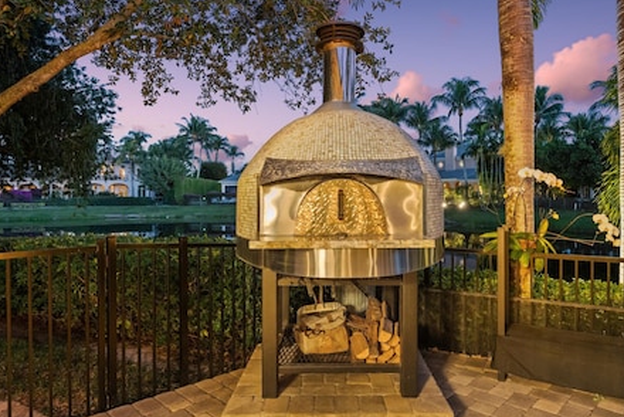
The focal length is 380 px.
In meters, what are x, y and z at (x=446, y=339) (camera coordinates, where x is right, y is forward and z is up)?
(1.44, 4.07, -1.40)

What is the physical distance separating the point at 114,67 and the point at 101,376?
15.7 ft

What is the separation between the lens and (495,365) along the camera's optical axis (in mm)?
3458

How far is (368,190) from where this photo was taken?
2.83m

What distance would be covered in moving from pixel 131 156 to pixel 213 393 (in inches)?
2141

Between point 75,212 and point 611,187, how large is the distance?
128 feet

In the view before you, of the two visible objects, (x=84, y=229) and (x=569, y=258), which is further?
(x=84, y=229)

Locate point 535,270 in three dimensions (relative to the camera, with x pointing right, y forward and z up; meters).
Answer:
(2.27, 3.81, -0.62)

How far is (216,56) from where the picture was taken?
6183 mm

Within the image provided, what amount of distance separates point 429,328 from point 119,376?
3.36 m

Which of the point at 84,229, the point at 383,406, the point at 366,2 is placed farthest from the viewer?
the point at 84,229

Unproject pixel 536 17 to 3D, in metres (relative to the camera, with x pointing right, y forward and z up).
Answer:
(3.51, 5.80, 2.98)

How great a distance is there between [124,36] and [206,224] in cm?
2797

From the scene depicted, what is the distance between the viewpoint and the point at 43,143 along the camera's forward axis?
22.8ft

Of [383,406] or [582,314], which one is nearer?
[383,406]

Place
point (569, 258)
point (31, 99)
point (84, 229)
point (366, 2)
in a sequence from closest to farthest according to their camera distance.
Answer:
point (569, 258), point (366, 2), point (31, 99), point (84, 229)

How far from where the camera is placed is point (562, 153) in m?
23.9

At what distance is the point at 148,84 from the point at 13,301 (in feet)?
12.8

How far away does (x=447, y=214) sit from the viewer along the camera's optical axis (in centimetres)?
3274

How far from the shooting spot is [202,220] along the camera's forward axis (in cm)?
3417

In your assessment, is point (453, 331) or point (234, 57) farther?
point (234, 57)

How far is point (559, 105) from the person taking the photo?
31.7 m

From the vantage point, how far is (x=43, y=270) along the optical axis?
5331 mm
